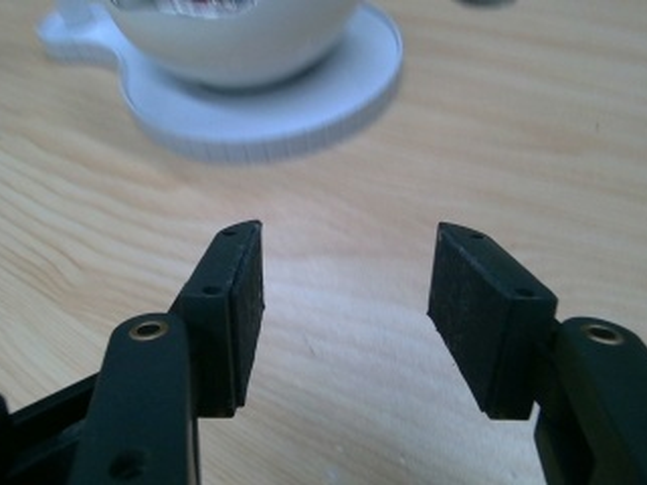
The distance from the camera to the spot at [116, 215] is 8.2 inches.
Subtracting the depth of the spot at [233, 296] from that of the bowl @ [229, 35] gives 4.3 inches.
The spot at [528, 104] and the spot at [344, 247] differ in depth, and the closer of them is the spot at [344, 247].
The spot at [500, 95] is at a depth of 9.7 inches.
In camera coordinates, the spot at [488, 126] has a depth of 9.1 inches.
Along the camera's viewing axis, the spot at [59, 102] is 10.6 inches out.
